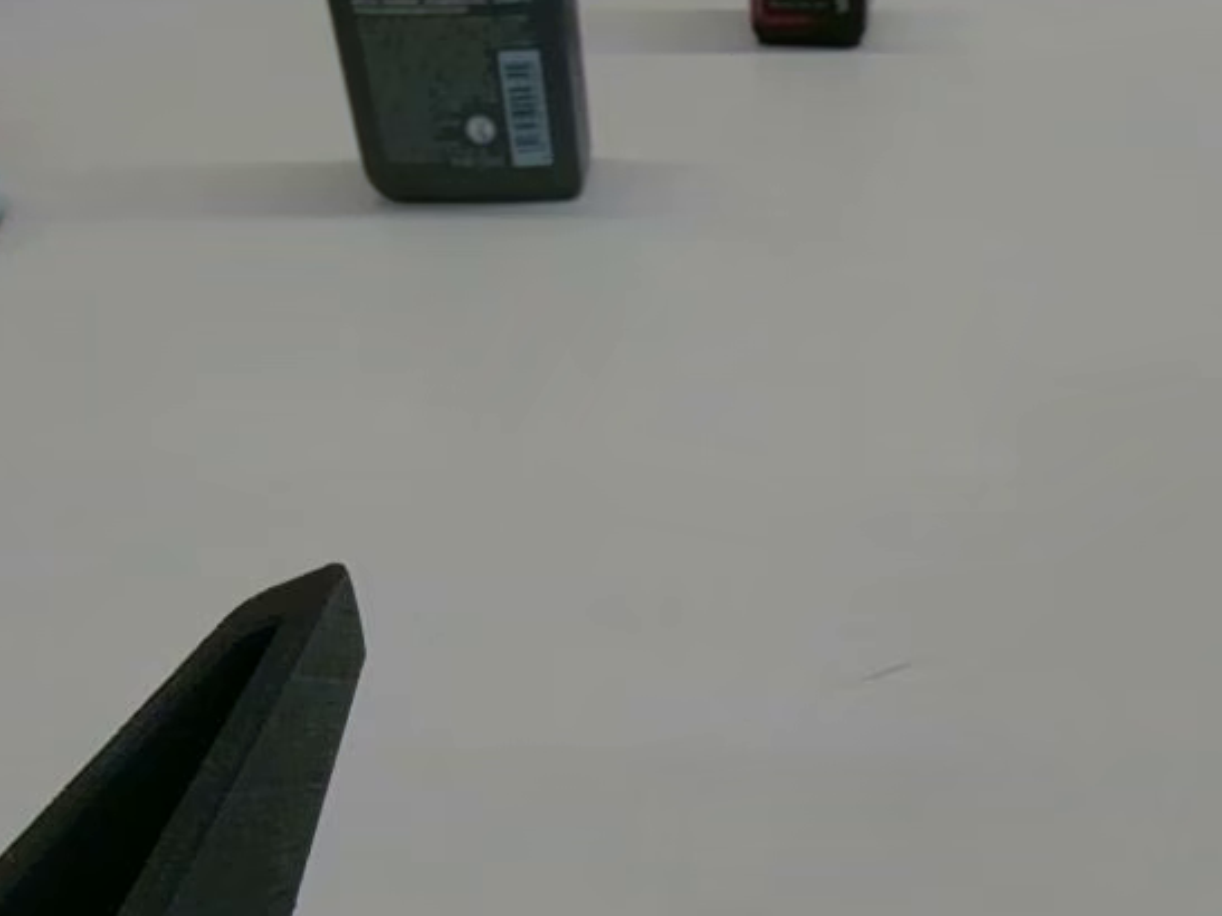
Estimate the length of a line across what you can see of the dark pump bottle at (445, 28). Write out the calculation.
True size ≈ 7.2 cm
Edge pixels: (335, 40), (575, 16)
Size in the image = √((575 - 335)² + (40 - 16)²) = 241 px
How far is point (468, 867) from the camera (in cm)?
29.6
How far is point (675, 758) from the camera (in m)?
0.312
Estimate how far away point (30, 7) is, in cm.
58.5
